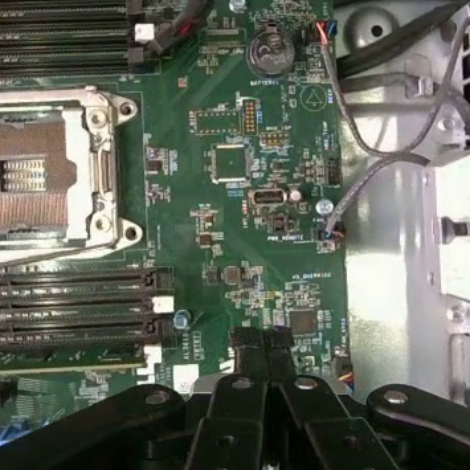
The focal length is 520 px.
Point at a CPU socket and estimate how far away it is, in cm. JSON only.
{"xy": [19, 164], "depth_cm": 23.1}
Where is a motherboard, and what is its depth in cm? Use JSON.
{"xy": [60, 207], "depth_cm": 23.1}
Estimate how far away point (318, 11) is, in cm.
24.2
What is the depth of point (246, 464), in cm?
7.7
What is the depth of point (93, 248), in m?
0.23
